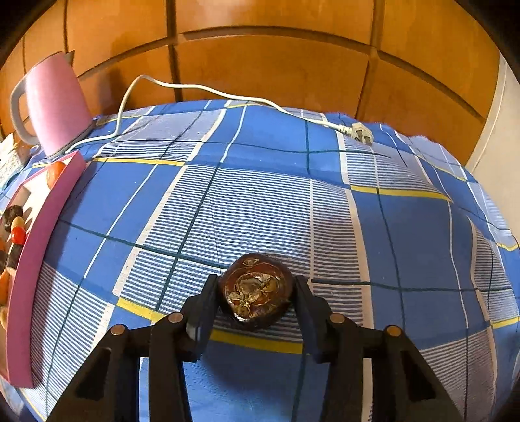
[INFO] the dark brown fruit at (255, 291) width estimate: 38 mm
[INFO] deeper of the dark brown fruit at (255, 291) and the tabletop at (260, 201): the tabletop
